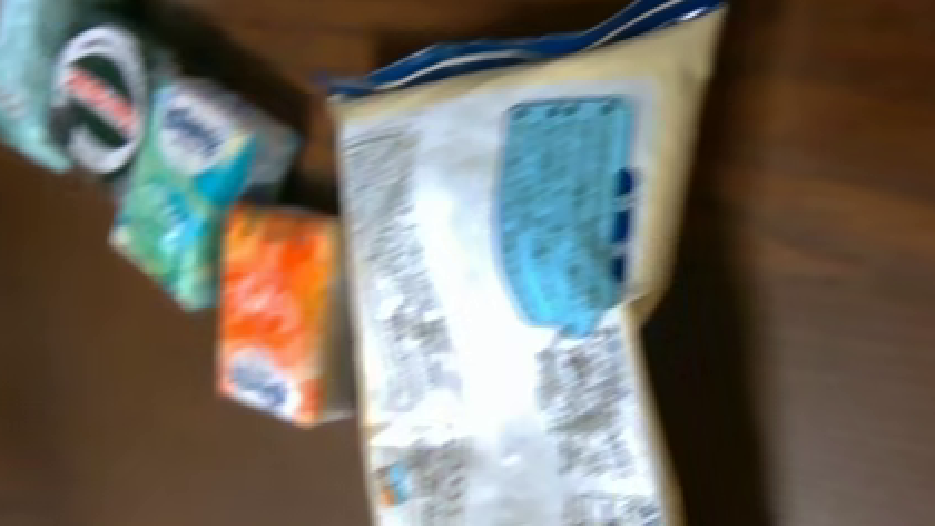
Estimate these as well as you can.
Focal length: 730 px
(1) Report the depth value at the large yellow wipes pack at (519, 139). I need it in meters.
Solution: 0.182 m
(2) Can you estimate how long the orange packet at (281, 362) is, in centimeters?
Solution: 7.4 cm
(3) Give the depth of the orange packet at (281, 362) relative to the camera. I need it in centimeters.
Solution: 25.1 cm
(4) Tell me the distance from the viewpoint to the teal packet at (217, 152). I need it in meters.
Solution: 0.254 m
